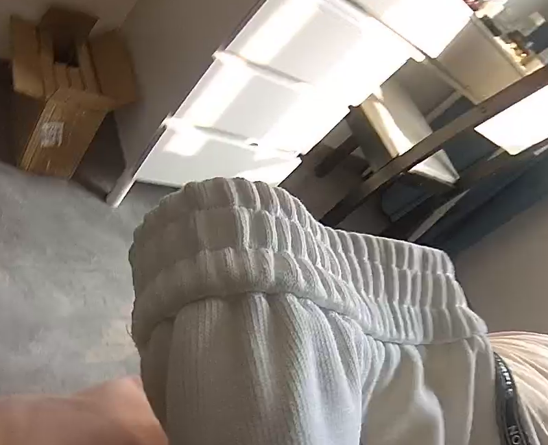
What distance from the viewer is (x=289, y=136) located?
1079mm

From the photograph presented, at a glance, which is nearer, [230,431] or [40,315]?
[230,431]

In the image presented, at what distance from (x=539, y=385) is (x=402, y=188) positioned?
1.476 meters

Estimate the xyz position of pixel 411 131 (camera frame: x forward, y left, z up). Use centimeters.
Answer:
(133.3, -36.3, 25.1)

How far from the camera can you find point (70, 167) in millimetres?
1037

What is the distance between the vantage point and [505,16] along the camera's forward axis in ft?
4.513

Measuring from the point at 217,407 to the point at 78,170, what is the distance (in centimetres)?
109.4

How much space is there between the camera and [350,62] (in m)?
0.943

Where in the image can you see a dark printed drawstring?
(509, 411)

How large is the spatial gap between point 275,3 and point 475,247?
136.2cm

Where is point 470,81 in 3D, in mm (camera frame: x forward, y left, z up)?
(1095, -443, 339)

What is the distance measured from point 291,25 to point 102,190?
0.556 m

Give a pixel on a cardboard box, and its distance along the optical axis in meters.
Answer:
[66, 96], 0.896 meters

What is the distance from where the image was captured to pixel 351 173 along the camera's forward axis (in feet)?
6.144

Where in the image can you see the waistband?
(280, 245)

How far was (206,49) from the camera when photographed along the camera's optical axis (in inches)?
33.68

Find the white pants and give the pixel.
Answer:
[280, 389]

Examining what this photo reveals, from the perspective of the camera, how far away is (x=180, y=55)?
36.09 inches

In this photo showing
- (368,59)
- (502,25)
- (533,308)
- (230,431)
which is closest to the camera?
(230,431)

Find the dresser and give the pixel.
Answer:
(280,48)

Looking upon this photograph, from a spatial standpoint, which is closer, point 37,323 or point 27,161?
point 37,323

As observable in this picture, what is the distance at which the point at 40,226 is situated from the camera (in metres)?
0.941
